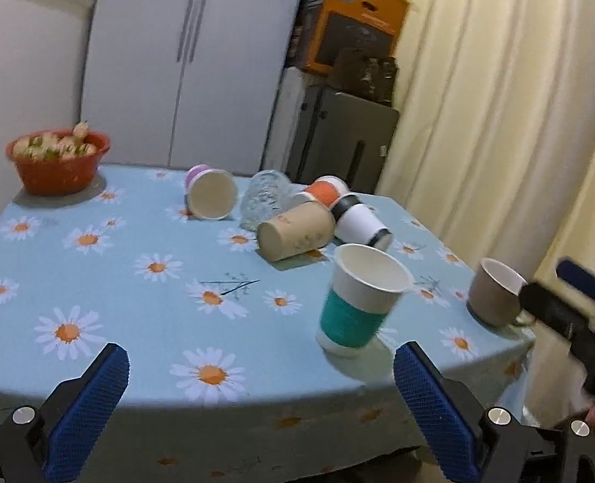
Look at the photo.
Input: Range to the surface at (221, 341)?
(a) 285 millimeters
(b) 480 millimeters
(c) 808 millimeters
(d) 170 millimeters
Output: a
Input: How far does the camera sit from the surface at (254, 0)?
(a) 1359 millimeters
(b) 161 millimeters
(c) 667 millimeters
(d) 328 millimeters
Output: a
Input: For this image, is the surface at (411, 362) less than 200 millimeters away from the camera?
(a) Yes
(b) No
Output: a
